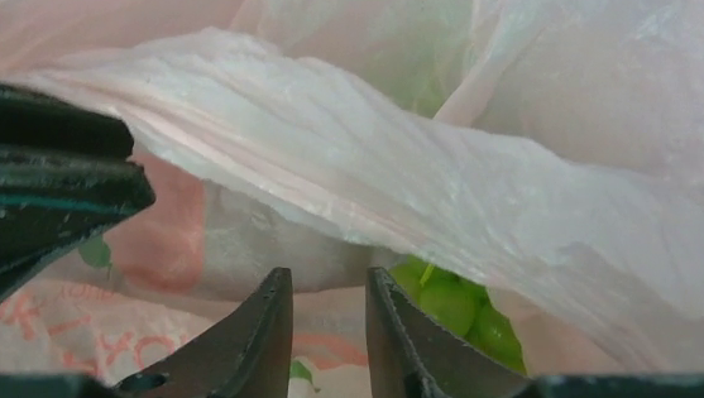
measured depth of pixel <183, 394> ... 6.6 centimetres
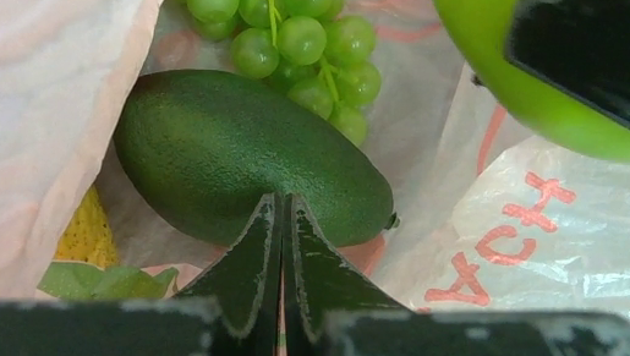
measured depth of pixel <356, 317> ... 3.4 centimetres
